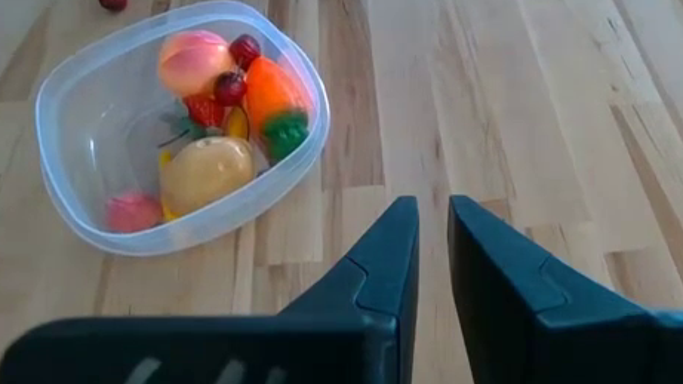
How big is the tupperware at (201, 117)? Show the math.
Real span ≈ 18.4 cm
Edges: (49, 194), (310, 63)
Apparent span = √((310 - 49)² + (194 - 63)²) = 292 px
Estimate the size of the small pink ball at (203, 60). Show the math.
Real span ≈ 4.9 cm
Edges: (159, 68), (230, 56)
Apparent span = √((230 - 159)² + (68 - 56)²) = 72 px
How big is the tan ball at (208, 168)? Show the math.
Real span ≈ 5.7 cm
Edges: (162, 191), (250, 149)
Apparent span = √((250 - 162)² + (191 - 149)²) = 98 px
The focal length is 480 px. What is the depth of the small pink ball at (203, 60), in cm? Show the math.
Depth = focal length · real span / apparent span = 480 · 4.9 / 72 = 32.7 cm
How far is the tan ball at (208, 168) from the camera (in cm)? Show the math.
Depth = focal length · real span / apparent span = 480 · 5.7 / 98 = 27.9 cm
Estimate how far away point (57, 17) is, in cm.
42.0
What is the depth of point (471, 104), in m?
0.370
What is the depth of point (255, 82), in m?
0.336
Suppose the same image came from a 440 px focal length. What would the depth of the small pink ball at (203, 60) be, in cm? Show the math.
Depth = focal length · real span / apparent span = 440 · 4.9 / 72 = 29.9 cm
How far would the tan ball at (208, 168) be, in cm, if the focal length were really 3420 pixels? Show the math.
Depth = focal length · real span / apparent span = 3420 · 5.7 / 98 = 198.9 cm
